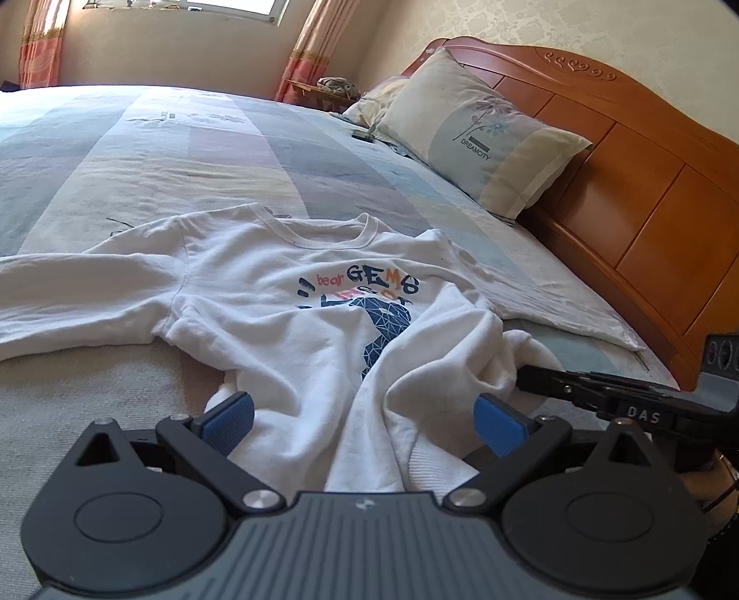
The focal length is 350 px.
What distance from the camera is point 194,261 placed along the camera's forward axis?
0.956 ft

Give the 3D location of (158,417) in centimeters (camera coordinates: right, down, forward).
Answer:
(-12.5, 6.9, 17.3)

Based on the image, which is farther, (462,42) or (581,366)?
(462,42)

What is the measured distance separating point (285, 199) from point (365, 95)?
4.421 feet

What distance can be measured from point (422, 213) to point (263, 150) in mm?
331

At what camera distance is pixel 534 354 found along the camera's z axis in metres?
0.255

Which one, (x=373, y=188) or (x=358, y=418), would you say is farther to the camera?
(x=373, y=188)

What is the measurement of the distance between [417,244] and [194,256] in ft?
0.902

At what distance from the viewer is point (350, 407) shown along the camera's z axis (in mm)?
198

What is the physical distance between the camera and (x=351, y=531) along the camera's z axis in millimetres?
50

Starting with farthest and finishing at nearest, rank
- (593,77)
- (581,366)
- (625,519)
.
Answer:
1. (593,77)
2. (581,366)
3. (625,519)

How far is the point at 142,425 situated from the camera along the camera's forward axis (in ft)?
0.535

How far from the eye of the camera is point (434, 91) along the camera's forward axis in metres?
0.966

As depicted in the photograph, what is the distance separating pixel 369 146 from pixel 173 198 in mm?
804

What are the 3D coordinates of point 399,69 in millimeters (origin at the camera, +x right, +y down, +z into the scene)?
(184, -1407, 1806)

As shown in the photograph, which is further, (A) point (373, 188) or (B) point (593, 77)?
(B) point (593, 77)

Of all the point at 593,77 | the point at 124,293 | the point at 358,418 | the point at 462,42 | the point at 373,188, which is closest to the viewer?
the point at 358,418

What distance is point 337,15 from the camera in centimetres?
174.2

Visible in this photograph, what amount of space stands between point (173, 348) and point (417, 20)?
2.307m

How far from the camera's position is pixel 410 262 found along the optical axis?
1.316ft

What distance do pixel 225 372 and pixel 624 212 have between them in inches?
37.94

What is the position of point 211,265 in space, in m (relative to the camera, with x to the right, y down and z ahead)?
(-0.143, -0.032, 0.294)

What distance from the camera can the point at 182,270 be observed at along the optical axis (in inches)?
10.73
